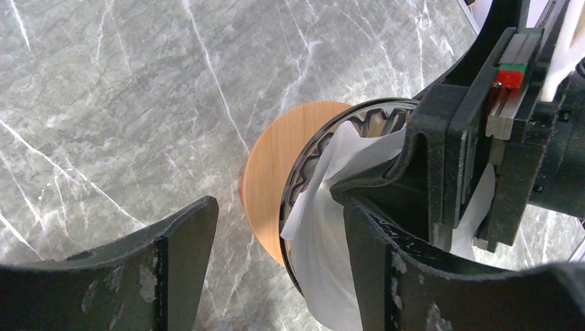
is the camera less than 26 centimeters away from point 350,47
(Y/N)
N
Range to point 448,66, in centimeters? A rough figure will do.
43 centimeters
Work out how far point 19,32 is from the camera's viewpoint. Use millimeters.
265 millimeters
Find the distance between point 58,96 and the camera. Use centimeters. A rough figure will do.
27 centimeters
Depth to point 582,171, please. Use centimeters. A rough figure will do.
10 centimeters
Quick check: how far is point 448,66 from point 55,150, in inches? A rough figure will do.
19 inches
